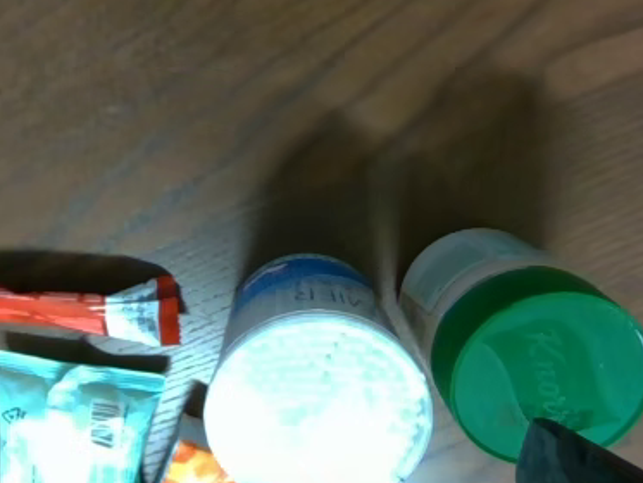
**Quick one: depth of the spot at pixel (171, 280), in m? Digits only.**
0.264

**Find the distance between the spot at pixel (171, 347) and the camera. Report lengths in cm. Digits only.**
27.4

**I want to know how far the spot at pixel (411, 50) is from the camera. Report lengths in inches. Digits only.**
9.7

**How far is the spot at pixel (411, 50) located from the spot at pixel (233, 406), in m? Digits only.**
0.163

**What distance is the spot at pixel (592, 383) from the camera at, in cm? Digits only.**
19.5

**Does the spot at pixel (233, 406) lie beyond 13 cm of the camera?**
yes

